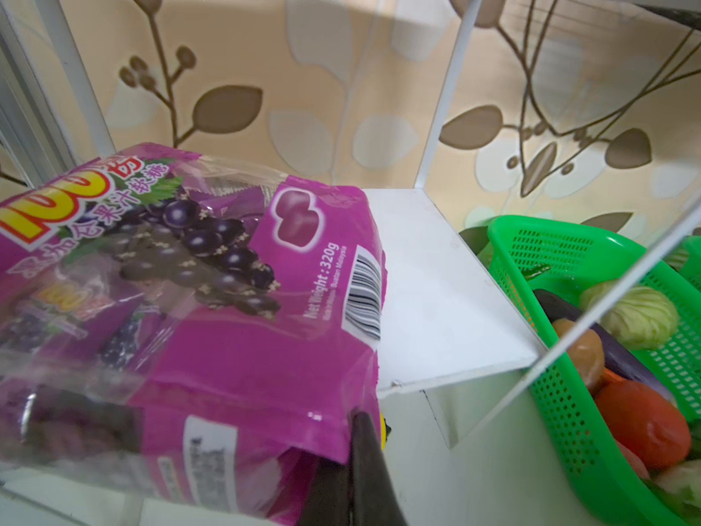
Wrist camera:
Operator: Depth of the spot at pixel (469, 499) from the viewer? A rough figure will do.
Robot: It's about 27 cm away.
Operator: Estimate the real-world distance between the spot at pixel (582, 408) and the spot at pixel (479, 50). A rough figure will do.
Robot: My estimate is 34 cm.
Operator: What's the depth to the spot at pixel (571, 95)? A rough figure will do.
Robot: 35 cm from the camera.
